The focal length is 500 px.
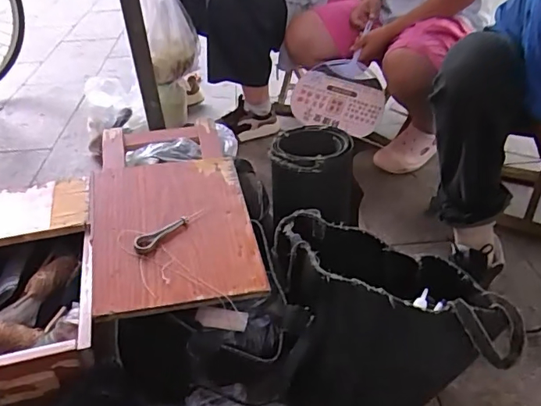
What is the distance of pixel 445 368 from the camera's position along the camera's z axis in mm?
634

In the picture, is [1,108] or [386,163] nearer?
[386,163]

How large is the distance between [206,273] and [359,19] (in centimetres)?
76.4

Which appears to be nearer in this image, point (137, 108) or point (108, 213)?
point (108, 213)

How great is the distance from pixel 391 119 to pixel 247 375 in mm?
1043

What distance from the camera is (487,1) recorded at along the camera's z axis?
1.068 m

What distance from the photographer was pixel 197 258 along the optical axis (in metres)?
0.673

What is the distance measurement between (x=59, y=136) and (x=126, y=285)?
1.043 m

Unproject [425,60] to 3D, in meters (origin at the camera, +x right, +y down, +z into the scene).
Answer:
(0.312, -0.288, 1.015)

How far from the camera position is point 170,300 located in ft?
2.046

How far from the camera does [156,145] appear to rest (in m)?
0.854

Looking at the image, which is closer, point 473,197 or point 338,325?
point 338,325

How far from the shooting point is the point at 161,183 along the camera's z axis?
2.555ft

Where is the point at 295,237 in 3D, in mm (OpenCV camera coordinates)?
(34, 48, 691)

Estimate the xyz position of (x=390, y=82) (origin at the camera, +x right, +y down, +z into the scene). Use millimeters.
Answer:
(261, -262, 1090)

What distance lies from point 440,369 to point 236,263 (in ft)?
0.963

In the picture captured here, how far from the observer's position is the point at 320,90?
44.20 inches

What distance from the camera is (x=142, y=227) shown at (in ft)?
2.276

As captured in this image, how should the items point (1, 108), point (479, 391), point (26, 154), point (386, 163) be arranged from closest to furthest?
1. point (479, 391)
2. point (386, 163)
3. point (26, 154)
4. point (1, 108)

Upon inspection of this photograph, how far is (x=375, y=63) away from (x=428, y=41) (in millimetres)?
162

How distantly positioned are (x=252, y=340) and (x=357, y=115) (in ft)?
2.046

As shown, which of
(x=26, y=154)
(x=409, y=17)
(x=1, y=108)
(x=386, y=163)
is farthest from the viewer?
(x=1, y=108)

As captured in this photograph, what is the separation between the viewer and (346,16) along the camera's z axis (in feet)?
3.968
